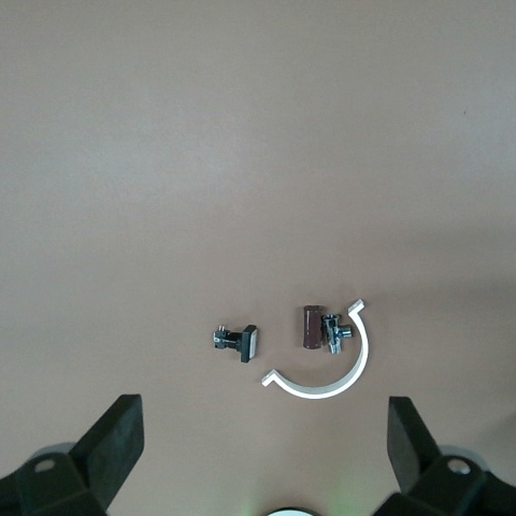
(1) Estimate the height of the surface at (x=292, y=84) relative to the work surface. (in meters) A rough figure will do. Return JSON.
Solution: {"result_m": 0.00}
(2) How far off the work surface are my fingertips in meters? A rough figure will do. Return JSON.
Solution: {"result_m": 0.47}
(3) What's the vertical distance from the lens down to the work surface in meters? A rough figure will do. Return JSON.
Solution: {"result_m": 0.62}
